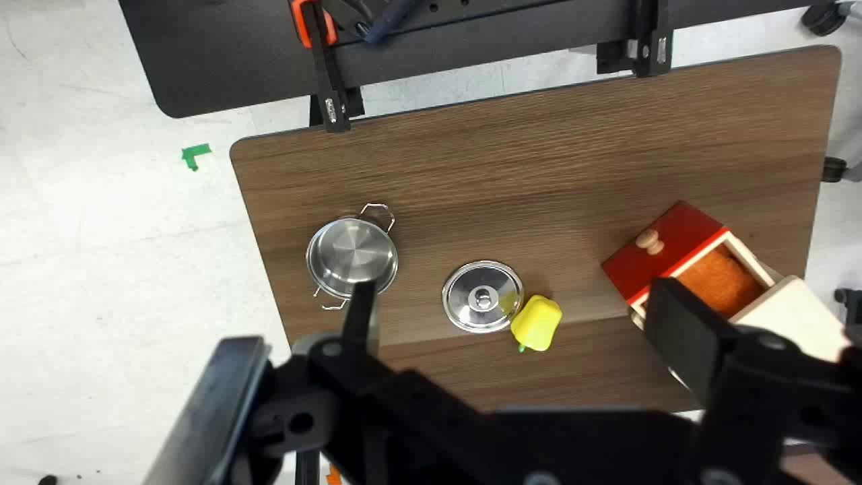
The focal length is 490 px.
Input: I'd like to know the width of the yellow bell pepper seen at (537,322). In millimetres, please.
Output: 50 millimetres
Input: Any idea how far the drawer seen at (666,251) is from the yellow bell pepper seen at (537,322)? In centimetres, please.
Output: 16 centimetres
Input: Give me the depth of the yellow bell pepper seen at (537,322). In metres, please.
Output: 0.58 metres
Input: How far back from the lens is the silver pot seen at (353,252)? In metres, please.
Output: 0.57 metres
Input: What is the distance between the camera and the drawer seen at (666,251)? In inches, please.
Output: 20 inches
